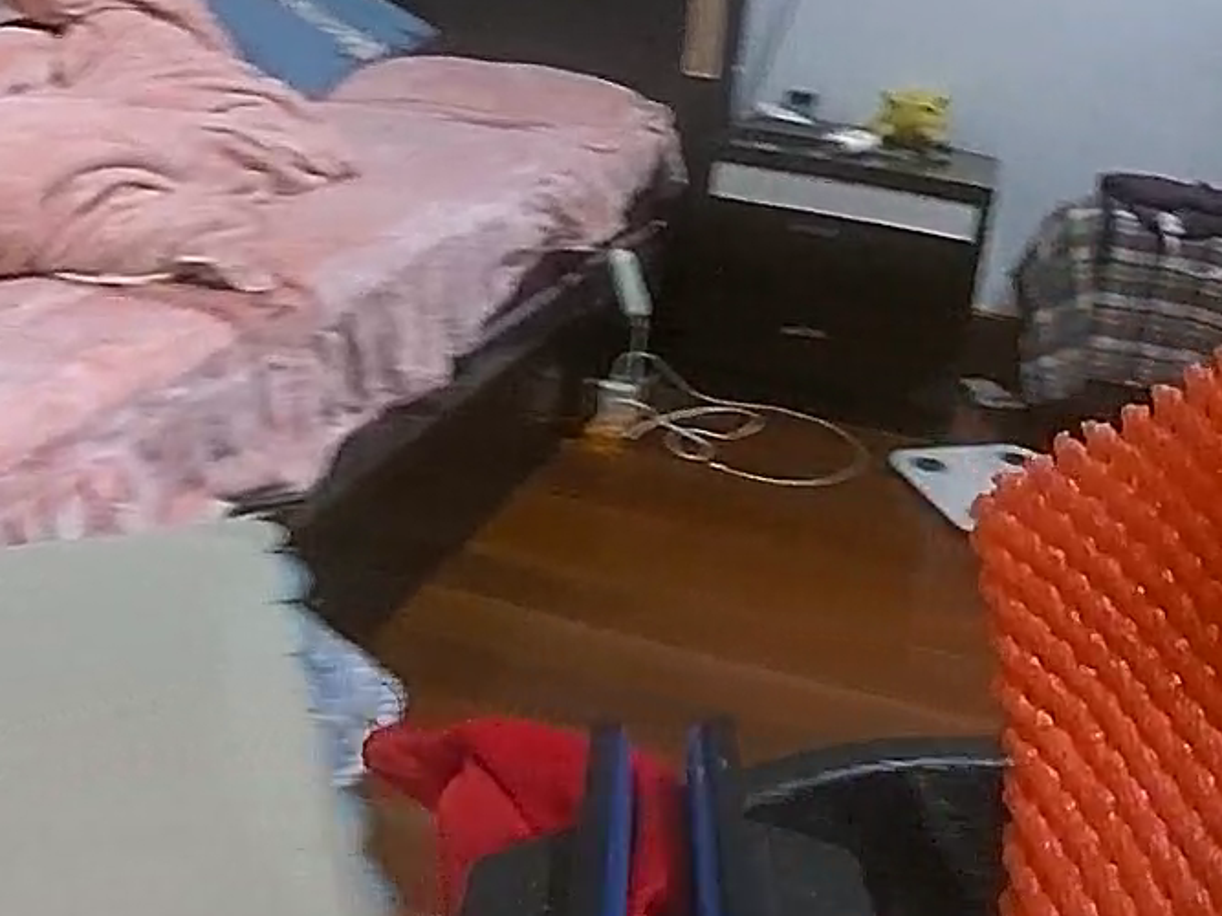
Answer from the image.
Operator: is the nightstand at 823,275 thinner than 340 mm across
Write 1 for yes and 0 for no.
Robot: 0
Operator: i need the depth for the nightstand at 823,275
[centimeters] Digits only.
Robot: 188.7
